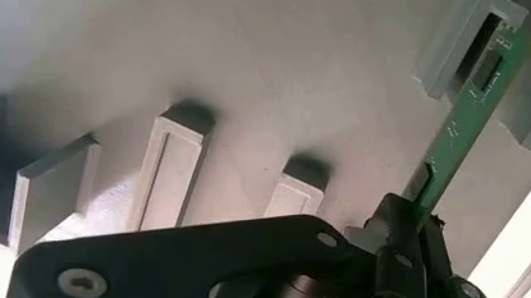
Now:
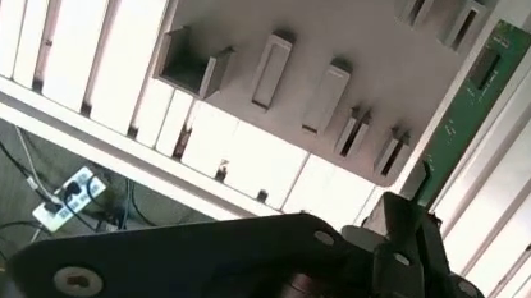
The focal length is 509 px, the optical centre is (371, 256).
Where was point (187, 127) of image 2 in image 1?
hidden
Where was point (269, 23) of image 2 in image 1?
[159, 92]
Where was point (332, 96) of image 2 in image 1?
hidden
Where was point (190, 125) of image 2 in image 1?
hidden
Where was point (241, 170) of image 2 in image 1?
out of view
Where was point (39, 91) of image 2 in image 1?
out of view
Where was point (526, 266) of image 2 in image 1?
out of view
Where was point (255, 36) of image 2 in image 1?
[134, 116]
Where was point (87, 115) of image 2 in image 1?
out of view
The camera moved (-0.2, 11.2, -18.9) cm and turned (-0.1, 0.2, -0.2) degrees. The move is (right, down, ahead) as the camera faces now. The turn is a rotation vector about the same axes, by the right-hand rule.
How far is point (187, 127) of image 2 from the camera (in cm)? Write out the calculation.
In image 1: hidden, so can't triangulate
Depth ≈ 42.4 cm
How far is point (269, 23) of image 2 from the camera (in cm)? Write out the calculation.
In image 1: (159, 92)
Lens distortion: small
Without the rotation = (159, 92) rotated by (0.1, -0.2, 0.2) degrees = (157, 90)
Shift in x = 157 − 269 = -112 px
Pixels from centre = 157 − 371 = -214 px
Depth = (focal length × move right − pixels from centre × move ahead) ÷ shift = (509 × (-0.2) − (-214) × (-18.9)) ÷ (-112) = (-101.8 − 4044.6) ÷ (-112) = -4146.4 ÷ (-112) = 37.0 cm
